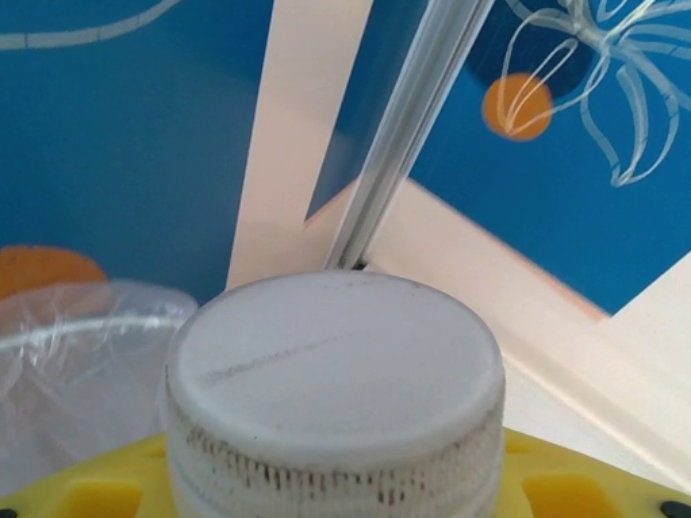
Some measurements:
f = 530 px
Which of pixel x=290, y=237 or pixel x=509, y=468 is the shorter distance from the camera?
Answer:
pixel x=509, y=468
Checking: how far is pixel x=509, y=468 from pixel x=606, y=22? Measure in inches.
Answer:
~16.6 inches
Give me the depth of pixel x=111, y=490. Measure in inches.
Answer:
~2.8 inches
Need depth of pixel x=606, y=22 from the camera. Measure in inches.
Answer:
~15.7 inches
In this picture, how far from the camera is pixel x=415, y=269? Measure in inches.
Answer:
~25.3 inches
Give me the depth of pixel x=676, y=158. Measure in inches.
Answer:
~16.6 inches
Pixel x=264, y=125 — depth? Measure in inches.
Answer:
~12.4 inches
